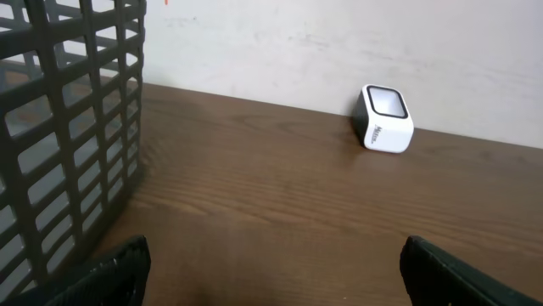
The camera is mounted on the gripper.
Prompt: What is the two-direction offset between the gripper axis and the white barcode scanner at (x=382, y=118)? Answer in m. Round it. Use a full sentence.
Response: The in-plane displacement from the gripper axis to the white barcode scanner at (x=382, y=118) amounts to 0.19 meters right and 0.08 meters down.

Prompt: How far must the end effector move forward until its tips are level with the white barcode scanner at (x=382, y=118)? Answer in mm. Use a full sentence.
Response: Along the tool axis, the white barcode scanner at (x=382, y=118) sits beyond the tool tip by 385 millimeters.

